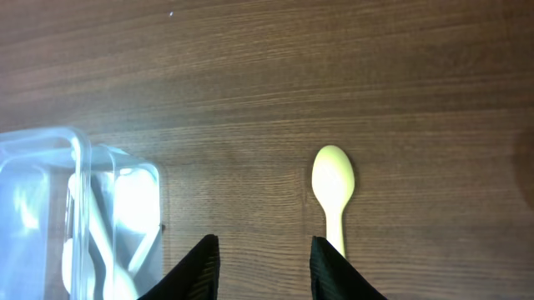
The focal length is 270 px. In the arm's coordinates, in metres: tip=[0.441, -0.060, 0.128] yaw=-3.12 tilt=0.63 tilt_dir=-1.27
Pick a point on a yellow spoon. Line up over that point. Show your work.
Yellow spoon: at (332, 173)
Where the gripper would land: (297, 219)
Offset right in the picture ≈ 0.030 m
Offset up in the picture ≈ 0.036 m
Picture right, in the arm's axes = (cos(yaw), sin(yaw)) = (cos(-3.12), sin(-3.12)) = (-1.000, -0.022)
Picture up, in the arm's axes = (-sin(yaw), cos(yaw)) = (0.022, -1.000)
Move = offset right × picture right + offset up × picture up = 0.030 × (-1.000, -0.022) + 0.036 × (0.022, -1.000) = (-0.029, -0.037) m
Target = tip + move = (0.441, -0.060) + (-0.029, -0.037) = (0.412, -0.097) m
Length of the move = √((-0.029)² + (-0.037)²) = 0.047 m
Lined up to begin with (within 0.02 m)? 0.047 ≥ 0.02, so no
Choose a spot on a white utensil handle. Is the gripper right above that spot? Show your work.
White utensil handle: at (335, 224)
Where the gripper would land: (297, 219)
Offset right in the picture ≈ 0.031 m
Offset up in the picture ≈ -0.004 m
Picture right, in the arm's axes = (cos(yaw), sin(yaw)) = (cos(-3.12), sin(-3.12)) = (-1.000, -0.022)
Picture up, in the arm's axes = (-sin(yaw), cos(yaw)) = (0.022, -1.000)
Move = offset right × picture right + offset up × picture up = 0.031 × (-1.000, -0.022) + (-0.004) × (0.022, -1.000) = (-0.031, 0.003) m
Target = tip + move = (0.441, -0.060) + (-0.031, 0.003) = (0.410, -0.057) m
Length of the move = √((-0.031)² + 0.003²) = 0.031 m
Lined up (within 0.02 m)? 0.031 ≥ 0.02, so no
